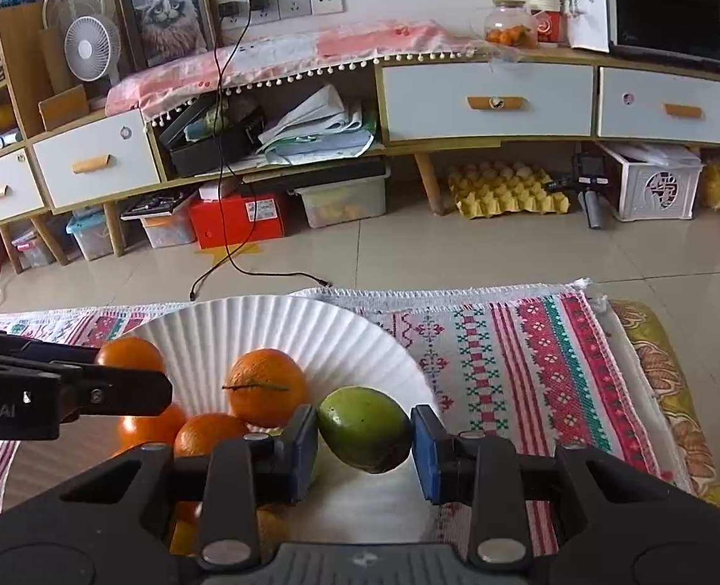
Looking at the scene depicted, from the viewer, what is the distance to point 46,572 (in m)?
0.04

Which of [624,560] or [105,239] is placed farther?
[105,239]

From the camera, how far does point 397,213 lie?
115.8 cm

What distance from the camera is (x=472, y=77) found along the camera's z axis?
88.6 cm

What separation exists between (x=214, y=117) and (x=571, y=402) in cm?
94.6

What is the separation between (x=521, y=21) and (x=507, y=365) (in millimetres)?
1062

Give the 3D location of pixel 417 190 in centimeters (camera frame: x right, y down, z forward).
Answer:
(15.2, -26.9, 120.7)

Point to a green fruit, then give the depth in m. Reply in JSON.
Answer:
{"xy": [363, 429], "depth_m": 0.129}

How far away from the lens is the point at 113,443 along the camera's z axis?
8.39 inches

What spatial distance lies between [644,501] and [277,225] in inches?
43.22

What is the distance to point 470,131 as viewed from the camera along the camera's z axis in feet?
3.15

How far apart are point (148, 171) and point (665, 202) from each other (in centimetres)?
129.0

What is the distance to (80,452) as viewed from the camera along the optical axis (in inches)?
7.93

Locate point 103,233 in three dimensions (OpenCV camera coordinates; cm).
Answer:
(-72.8, -17.2, 117.3)

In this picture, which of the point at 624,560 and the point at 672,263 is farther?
the point at 672,263

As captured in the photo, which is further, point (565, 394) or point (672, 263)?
point (672, 263)

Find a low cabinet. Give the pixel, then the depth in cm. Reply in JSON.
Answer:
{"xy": [492, 102], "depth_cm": 91.1}

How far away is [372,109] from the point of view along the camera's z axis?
1061mm

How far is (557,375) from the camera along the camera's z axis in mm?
232
